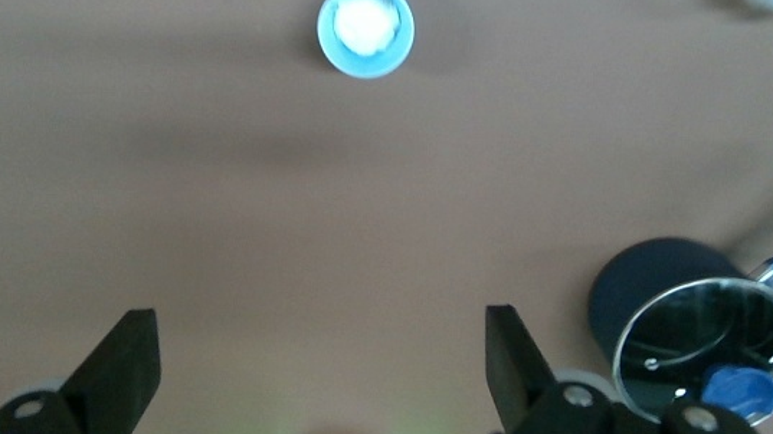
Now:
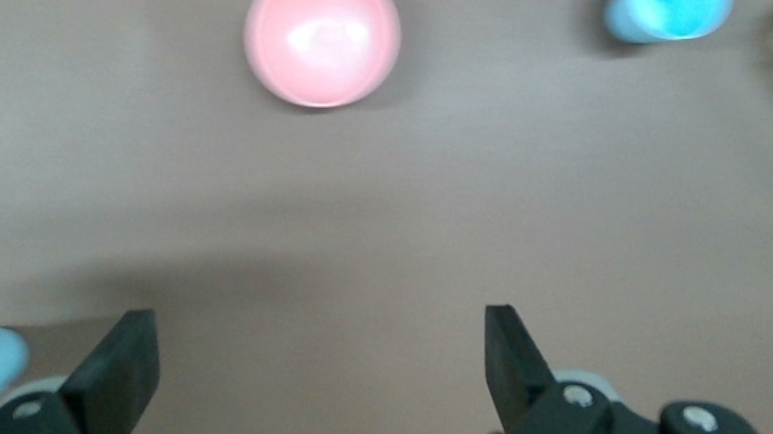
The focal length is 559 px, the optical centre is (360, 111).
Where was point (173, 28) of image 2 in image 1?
out of view
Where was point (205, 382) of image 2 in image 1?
[36, 133]
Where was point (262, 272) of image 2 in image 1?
[92, 29]
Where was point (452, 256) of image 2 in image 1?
[290, 33]
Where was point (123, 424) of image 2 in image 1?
on the gripper
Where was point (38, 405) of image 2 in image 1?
on the gripper
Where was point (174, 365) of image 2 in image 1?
[5, 114]
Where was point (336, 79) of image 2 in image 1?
out of view
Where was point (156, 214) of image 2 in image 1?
out of view
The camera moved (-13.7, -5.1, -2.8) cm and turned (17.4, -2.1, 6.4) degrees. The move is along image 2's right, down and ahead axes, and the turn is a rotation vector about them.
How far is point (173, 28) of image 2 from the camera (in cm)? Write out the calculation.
In image 1: out of view, so can't triangulate
Depth by eye ≈ 58.4 cm
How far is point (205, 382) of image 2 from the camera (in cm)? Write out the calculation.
In image 1: (36, 133)
Lens distortion: small
Without the rotation = (36, 133) rotated by (-17.4, 2.1, -6.4) degrees = (56, 346)
Disparity in x = 56 - 205 = -149 px
Pixels from centre = 56 - 360 = -304 px
Depth = (focal length · move right - pixels from centre · move ahead) / disparity = (559 · (-13.7) - (-304) · (-2.8)) / (-149) = (-7658.3 - 851.2) / (-149) = -8509.5 / (-149) = 57.1 cm
